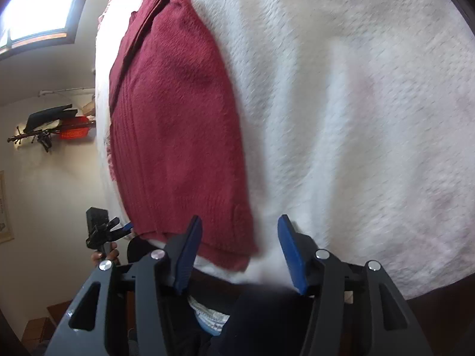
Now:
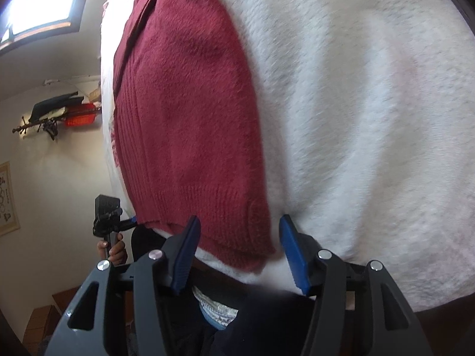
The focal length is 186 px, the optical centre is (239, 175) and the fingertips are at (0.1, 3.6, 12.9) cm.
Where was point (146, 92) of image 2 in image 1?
[143, 111]
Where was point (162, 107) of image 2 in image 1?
[158, 125]
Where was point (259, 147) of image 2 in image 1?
[242, 160]
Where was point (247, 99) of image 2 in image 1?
[232, 121]
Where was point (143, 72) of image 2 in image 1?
[140, 91]
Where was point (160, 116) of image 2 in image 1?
[156, 134]
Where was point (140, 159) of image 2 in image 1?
[136, 173]
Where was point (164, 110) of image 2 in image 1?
[160, 128]
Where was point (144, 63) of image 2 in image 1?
[141, 82]
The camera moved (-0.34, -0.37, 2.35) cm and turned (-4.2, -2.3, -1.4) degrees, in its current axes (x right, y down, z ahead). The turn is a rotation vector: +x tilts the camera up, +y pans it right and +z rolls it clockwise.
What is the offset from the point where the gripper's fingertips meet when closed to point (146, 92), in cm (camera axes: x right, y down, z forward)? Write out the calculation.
In image 1: (143, 111)
Lens distortion: too large to triangulate
Estimated depth ≈ 21.1 cm
Right of the camera ≈ -12.7 cm
Down from the camera ≈ -11.2 cm
From the fingertips = (right, down, depth) - fingertips = (-12.7, -11.2, 21.1) - (0.1, 3.6, 12.9) = (-12.8, -14.8, 8.2) cm
Between the fingers? no
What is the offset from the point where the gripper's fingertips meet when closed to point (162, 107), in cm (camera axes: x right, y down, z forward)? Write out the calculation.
In image 1: (158, 125)
Lens distortion: too large to triangulate
Estimated depth ≈ 18.5 cm
Right of the camera ≈ -8.7 cm
Down from the camera ≈ -7.6 cm
From the fingertips = (right, down, depth) - fingertips = (-8.7, -7.6, 18.5) - (0.1, 3.6, 12.9) = (-8.8, -11.2, 5.6) cm
Between the fingers? no
